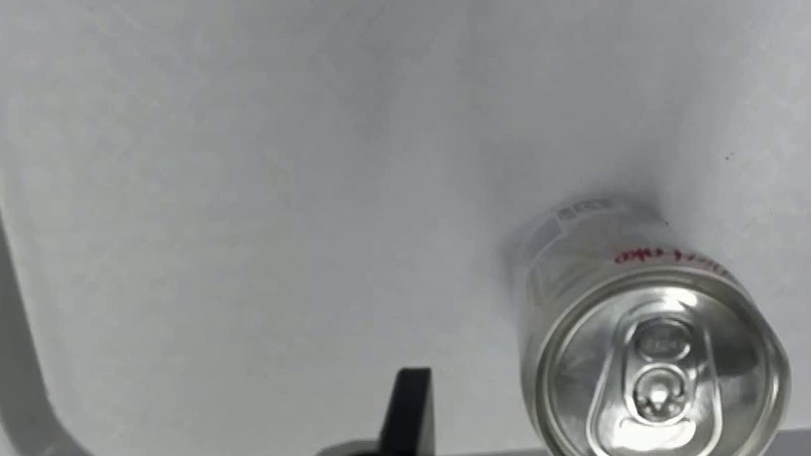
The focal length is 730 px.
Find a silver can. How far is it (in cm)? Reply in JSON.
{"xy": [652, 352], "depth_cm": 15.1}
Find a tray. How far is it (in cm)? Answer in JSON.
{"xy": [231, 151], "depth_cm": 24.2}
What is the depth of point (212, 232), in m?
0.250
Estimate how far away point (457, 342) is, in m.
0.260
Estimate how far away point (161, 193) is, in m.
0.246
